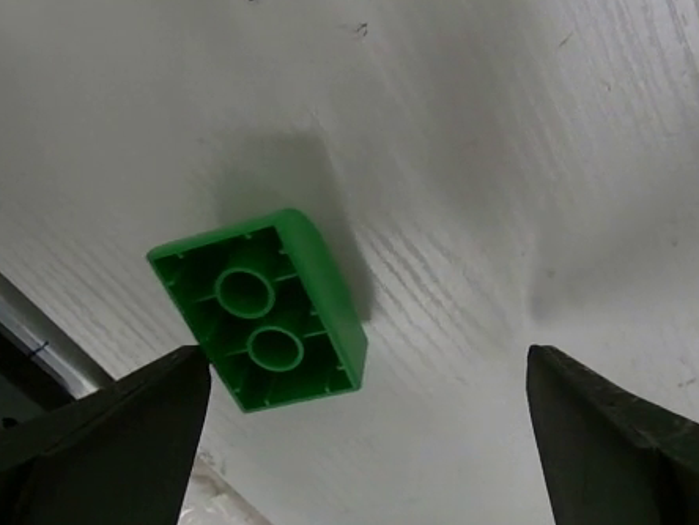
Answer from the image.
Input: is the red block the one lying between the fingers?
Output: no, the block is green
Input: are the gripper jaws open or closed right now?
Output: open, nothing held
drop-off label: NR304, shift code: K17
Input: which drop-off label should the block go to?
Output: NR304
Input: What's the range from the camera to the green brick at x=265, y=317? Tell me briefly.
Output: Approximately 14 centimeters.
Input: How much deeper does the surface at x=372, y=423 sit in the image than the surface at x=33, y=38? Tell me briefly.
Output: Roughly 5 centimeters.
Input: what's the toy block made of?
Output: It looks like it's made of plastic.
